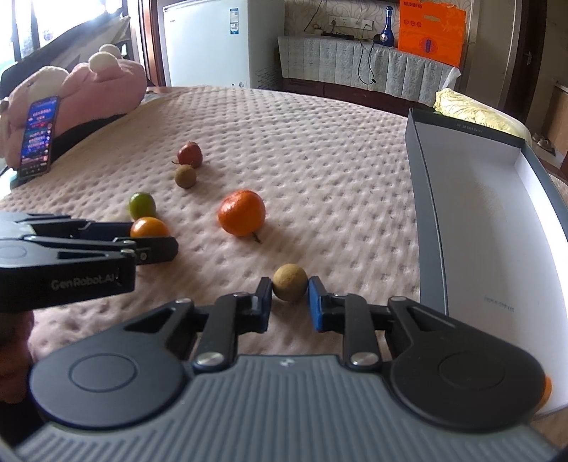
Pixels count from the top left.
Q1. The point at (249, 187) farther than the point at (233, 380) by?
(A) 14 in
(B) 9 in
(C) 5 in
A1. B

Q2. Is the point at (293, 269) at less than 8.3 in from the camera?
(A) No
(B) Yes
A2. B

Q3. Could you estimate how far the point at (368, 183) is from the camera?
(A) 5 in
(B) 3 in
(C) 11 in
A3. C

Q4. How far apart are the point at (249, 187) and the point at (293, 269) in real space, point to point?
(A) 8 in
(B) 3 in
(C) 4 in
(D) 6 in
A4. D

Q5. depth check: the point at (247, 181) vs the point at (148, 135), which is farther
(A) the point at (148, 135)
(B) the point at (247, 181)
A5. A

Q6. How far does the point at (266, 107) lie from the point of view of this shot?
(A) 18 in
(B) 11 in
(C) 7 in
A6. A

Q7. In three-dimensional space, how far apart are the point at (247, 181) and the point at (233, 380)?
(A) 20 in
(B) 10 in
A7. B

